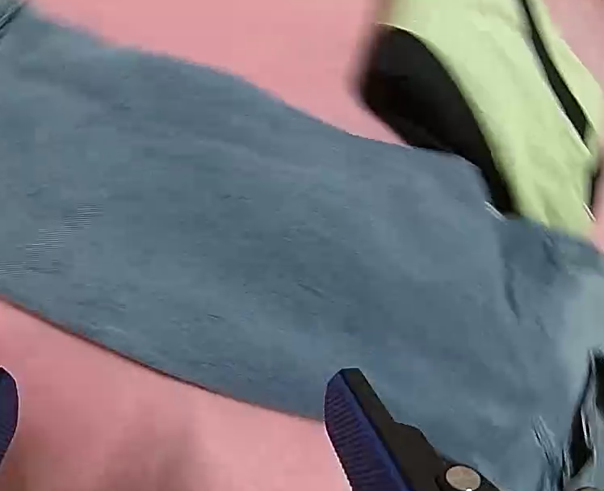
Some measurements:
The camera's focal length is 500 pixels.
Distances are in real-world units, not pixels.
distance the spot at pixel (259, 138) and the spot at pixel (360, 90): 11.8 centimetres
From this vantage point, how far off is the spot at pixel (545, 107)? 42.7 centimetres
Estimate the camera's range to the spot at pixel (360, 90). 34.3 centimetres
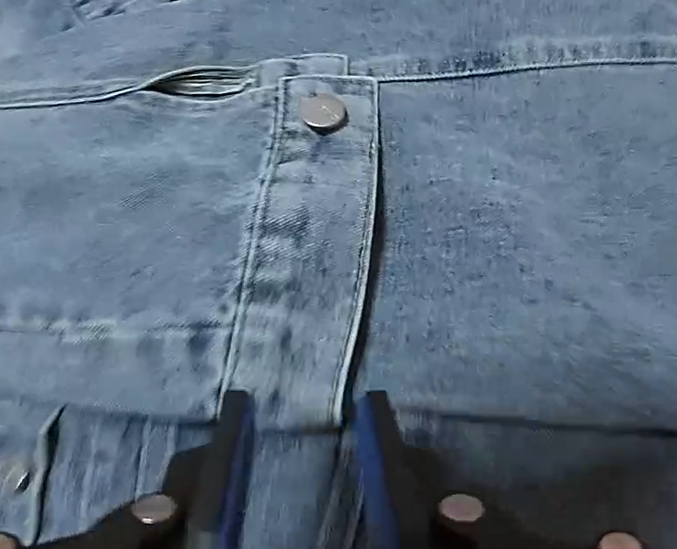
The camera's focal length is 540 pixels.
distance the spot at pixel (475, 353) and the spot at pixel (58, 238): 17.3 centimetres
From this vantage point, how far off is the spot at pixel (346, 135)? 20.0 centimetres
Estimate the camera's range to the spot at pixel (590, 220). 16.3 centimetres
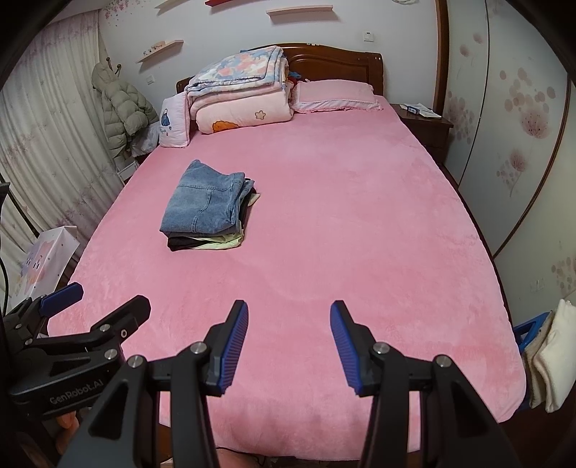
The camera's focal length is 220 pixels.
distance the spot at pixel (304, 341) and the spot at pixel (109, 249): 90.8 centimetres
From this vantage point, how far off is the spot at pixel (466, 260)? 49.3 centimetres
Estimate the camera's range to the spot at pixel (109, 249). 74.6 centimetres
